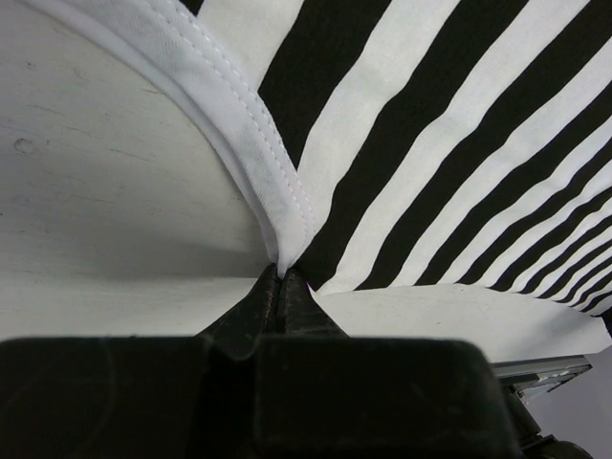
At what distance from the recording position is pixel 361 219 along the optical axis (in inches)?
5.77

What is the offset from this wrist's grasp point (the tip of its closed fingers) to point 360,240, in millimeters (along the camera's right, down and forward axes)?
(31, -14, 6)

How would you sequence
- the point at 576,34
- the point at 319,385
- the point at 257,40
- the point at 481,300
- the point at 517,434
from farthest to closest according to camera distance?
the point at 517,434, the point at 481,300, the point at 576,34, the point at 257,40, the point at 319,385

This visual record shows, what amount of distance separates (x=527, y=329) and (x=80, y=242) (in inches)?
14.95

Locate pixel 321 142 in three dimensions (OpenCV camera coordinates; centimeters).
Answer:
(0.7, -2.8, 11.5)

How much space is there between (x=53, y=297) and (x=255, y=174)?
3.17 inches

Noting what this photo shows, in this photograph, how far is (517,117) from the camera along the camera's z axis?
0.444 feet

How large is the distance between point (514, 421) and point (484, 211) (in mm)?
411

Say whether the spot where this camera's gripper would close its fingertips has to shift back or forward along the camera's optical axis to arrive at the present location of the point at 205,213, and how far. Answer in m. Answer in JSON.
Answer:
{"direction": "back", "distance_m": 0.030}

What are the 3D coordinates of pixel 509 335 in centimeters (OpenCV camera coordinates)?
(19.4, 9.4, 34.3)

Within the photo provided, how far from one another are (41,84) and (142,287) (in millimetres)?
76

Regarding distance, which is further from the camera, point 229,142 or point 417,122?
point 417,122

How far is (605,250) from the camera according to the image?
0.858 ft

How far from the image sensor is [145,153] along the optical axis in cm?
9.8

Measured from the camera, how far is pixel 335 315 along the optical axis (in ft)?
0.652

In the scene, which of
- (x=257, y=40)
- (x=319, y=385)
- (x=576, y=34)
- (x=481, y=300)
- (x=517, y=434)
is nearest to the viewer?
(x=319, y=385)

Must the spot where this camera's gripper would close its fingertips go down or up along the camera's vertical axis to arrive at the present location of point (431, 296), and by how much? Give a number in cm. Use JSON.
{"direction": "down", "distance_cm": 2.1}

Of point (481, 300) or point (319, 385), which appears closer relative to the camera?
point (319, 385)

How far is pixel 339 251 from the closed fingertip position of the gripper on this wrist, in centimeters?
2.5

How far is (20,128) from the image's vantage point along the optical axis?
0.084 meters

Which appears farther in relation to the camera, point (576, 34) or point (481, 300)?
point (481, 300)

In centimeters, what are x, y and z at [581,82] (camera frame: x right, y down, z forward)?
(10.1, -5.4, 13.3)

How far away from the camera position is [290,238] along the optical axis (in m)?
0.133

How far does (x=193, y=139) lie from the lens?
0.328ft

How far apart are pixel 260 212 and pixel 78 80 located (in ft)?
0.200

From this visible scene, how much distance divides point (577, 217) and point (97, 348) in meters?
0.248

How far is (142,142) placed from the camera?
96mm
